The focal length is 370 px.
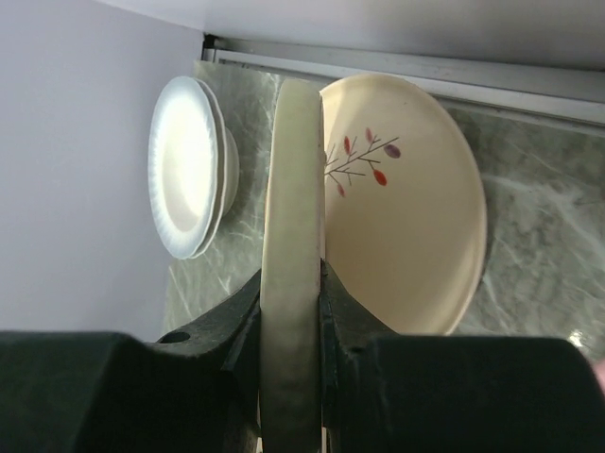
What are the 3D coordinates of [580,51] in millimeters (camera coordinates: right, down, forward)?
(130, -83, 176)

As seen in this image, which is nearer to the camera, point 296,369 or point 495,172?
point 296,369

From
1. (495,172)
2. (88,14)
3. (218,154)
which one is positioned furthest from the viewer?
(88,14)

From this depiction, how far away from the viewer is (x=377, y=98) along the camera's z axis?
249mm

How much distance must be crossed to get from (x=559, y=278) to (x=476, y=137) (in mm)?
86

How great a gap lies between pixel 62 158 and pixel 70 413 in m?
0.54

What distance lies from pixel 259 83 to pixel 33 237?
0.37 meters

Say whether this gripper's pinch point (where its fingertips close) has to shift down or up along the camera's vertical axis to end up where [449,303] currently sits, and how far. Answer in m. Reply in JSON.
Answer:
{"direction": "down", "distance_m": 0.028}

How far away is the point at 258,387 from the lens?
8.9 cm

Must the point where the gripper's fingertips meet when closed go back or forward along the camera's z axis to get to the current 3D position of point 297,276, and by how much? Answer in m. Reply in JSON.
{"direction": "back", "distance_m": 0.048}

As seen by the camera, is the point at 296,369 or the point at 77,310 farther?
the point at 77,310

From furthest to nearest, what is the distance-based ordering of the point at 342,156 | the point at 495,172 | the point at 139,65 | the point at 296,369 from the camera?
the point at 139,65
the point at 342,156
the point at 495,172
the point at 296,369

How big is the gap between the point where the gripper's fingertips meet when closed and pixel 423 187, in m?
0.12

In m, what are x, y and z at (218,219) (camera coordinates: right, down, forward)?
(-0.092, -0.006, 0.377)

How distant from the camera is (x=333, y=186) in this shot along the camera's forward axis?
295mm

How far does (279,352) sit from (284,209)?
39 millimetres

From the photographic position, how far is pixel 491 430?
29 mm

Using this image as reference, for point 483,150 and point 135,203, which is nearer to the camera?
point 483,150

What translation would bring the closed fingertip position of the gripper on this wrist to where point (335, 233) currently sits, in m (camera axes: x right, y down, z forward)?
(0.026, -0.011, 0.151)

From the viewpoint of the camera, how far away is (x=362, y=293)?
279 millimetres

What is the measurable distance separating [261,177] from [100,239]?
0.30 m

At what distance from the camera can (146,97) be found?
19.64 inches

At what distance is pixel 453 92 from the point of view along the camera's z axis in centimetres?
23.9

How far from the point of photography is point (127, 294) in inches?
23.59

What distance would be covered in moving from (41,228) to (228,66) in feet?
1.08

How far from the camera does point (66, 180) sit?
484 millimetres

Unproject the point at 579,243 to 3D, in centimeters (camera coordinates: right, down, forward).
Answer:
(12.7, 0.9, 17.3)
